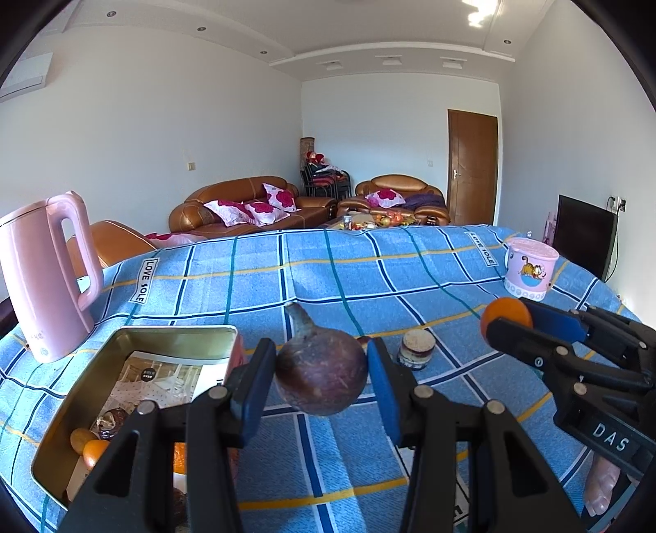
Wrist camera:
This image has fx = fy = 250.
**Please tell me the depth of the dull purple-brown round fruit @ (321, 379) as seen from the camera. Measure in cm.**
10.4

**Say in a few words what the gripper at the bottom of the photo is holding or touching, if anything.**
A round purple-brown item.

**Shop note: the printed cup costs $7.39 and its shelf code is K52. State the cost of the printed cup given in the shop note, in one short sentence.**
The printed cup costs $7.39.

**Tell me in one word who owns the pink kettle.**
Unknown

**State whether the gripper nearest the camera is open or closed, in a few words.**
It is open.

